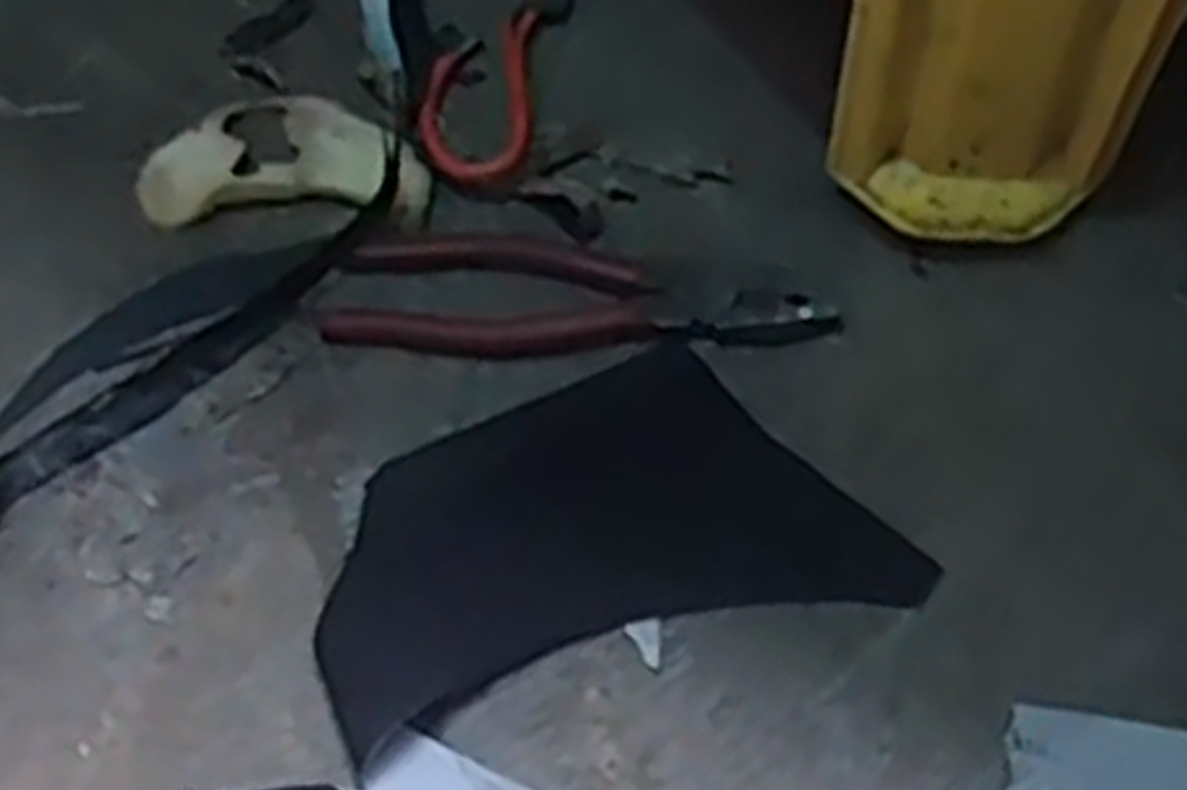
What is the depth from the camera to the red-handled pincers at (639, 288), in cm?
61.2
